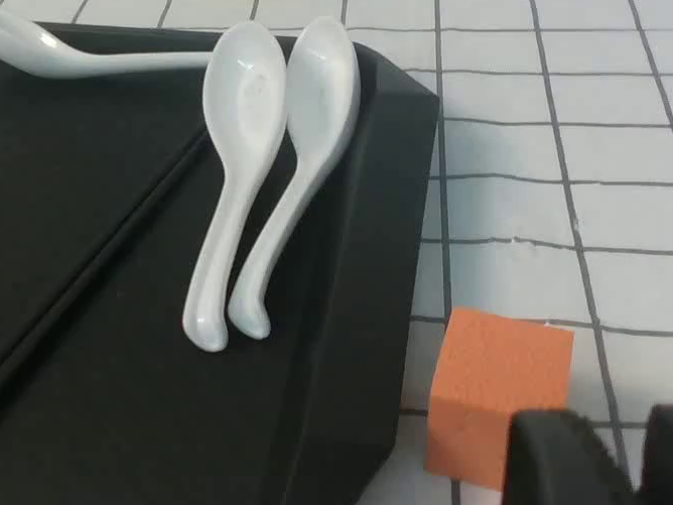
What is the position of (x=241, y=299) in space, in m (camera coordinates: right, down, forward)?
(-0.031, 0.016, 0.300)

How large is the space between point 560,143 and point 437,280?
101 mm

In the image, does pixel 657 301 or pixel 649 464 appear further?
pixel 657 301

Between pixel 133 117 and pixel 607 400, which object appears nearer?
pixel 607 400

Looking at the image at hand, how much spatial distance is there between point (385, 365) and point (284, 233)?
70 millimetres

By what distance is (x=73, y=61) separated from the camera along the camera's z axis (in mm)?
401

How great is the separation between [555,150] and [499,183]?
0.033m

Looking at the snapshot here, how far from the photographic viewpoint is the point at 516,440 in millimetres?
116

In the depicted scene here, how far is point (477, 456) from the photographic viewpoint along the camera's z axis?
0.257 metres

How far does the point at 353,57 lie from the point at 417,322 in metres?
0.118

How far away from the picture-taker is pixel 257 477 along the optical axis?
0.266m

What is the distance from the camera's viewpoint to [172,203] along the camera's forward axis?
0.355 metres

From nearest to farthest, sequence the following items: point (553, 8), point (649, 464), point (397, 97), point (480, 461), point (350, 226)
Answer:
point (649, 464) < point (480, 461) < point (350, 226) < point (397, 97) < point (553, 8)

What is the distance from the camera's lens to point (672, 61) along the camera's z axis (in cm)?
44.1

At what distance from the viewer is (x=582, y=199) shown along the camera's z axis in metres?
0.367

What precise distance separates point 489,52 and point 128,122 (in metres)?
0.175

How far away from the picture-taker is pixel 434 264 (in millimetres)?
337

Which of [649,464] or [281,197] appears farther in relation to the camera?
[281,197]

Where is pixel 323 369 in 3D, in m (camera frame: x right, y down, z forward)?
(-0.004, 0.034, 0.266)

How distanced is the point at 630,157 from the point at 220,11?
217mm

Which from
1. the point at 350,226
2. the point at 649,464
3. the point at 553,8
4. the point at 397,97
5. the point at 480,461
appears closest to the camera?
the point at 649,464

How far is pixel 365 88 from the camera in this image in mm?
391

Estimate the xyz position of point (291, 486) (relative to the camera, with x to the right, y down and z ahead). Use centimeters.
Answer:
(-1.2, 6.2, 24.2)
